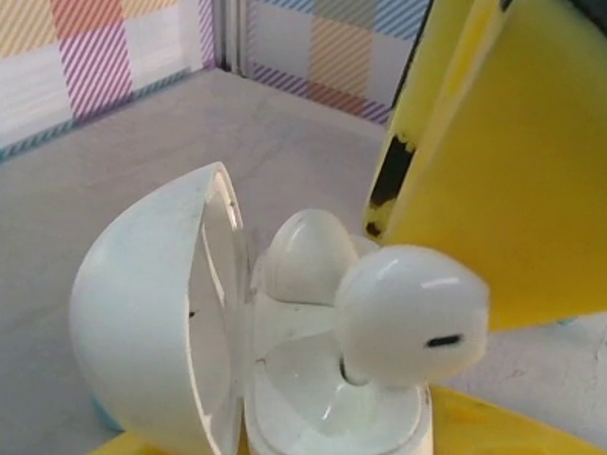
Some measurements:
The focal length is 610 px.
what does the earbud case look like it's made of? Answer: it looks like it's made of smooth, glossy plastic.
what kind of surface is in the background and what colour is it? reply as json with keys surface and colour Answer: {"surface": "flat tabletop or floor", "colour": "grey"}
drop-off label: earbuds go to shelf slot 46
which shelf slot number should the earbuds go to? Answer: they should go to shelf slot 46.
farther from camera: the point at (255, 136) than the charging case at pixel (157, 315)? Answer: Yes
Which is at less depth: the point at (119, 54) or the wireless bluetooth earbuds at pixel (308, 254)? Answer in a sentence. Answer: The point at (119, 54) and the wireless bluetooth earbuds at pixel (308, 254) differ in depth, and the closer of them is the wireless bluetooth earbuds at pixel (308, 254).
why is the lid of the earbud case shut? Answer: it isn't shut, the lid is flipped open.
